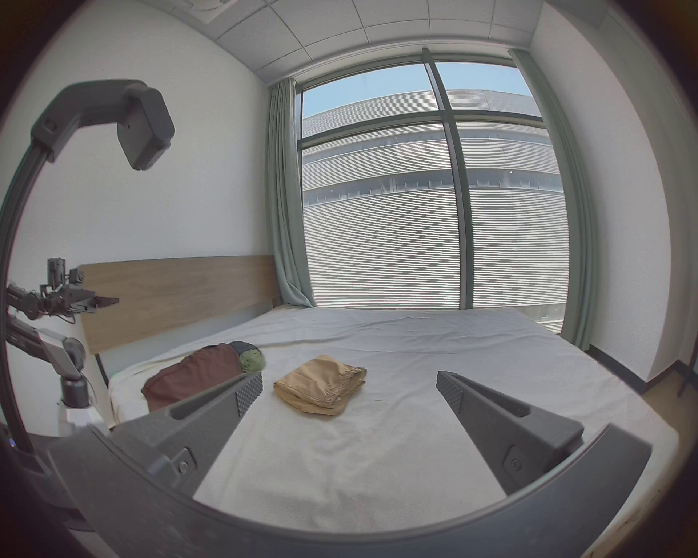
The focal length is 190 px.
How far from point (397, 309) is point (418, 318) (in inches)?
14.82

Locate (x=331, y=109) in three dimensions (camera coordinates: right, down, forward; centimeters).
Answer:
(-17.7, -177.8, 154.7)

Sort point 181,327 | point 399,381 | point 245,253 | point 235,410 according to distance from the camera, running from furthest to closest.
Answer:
point 245,253, point 181,327, point 399,381, point 235,410

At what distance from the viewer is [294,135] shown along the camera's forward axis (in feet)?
4.99

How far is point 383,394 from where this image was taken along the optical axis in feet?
1.65

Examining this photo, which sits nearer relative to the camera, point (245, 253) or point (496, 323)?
point (496, 323)

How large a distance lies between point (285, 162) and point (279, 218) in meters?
0.54

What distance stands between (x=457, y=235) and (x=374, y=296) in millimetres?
847

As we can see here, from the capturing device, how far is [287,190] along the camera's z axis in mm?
1543

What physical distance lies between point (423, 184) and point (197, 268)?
1759mm

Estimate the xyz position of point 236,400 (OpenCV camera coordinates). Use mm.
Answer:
(-47, 51, 64)

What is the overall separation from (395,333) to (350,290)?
73.2cm

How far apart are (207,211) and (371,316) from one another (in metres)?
1.35

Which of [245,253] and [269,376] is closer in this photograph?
[269,376]

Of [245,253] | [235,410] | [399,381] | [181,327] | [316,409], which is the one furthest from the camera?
[245,253]

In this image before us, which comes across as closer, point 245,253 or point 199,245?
point 199,245

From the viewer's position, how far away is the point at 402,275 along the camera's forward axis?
1509 mm

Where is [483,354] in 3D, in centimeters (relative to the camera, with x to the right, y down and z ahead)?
(54.7, 30.0, 63.3)

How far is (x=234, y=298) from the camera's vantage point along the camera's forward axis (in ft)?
4.06

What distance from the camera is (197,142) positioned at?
918mm

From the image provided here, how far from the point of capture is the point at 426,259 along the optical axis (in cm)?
145.0

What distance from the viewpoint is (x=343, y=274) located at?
1.64 m

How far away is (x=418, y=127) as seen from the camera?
1.35m
